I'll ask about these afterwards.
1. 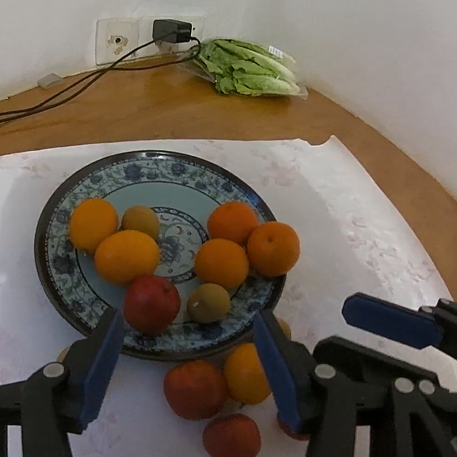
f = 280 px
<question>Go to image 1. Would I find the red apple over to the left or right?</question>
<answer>Left</answer>
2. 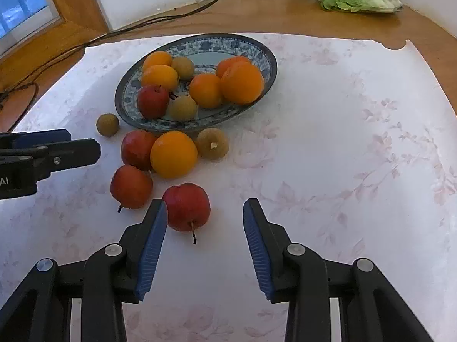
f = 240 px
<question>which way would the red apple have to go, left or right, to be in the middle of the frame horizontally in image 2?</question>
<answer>Right</answer>
